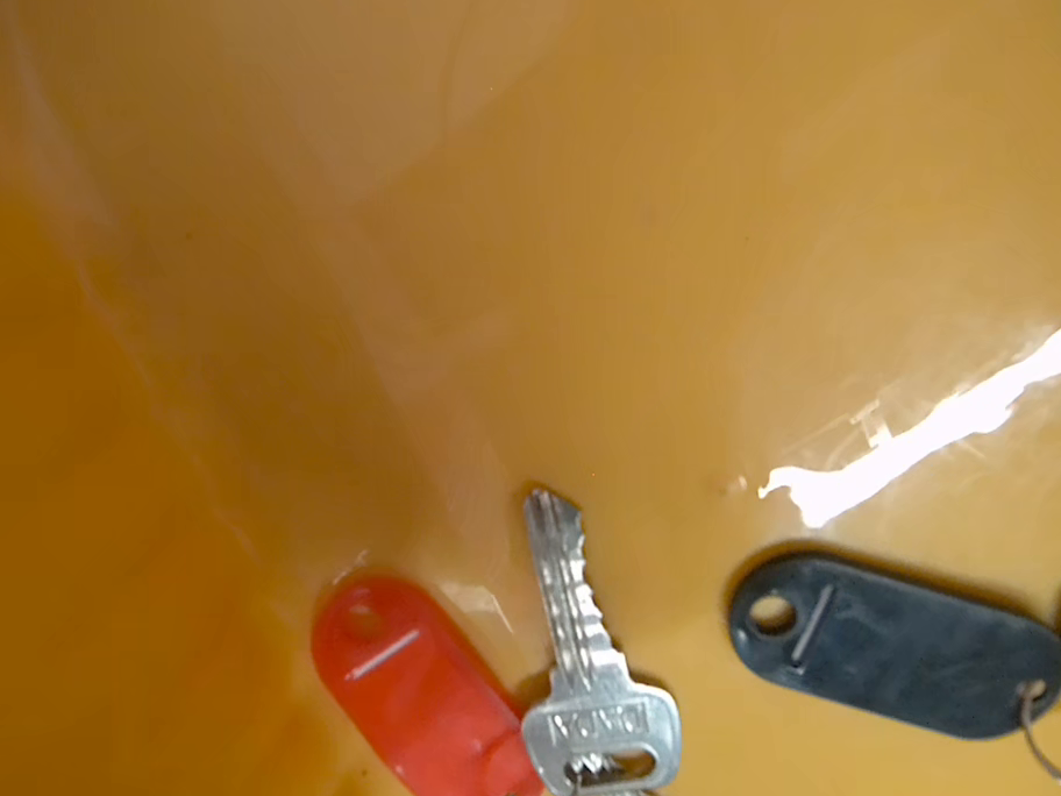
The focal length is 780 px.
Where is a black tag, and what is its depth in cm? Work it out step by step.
Position in the image: (841, 632)
Endpoints: (732, 597), (1058, 698)
Apparent size = √((1058 − 732)² + (698 − 597)²) = 341 px
Real size ≈ 5.0 cm
Depth = focal length × real size ÷ apparent size = 780 × 5.0 ÷ 341 = 11.4 cm
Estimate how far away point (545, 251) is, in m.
0.097
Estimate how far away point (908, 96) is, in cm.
8.6
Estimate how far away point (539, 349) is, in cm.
10.2
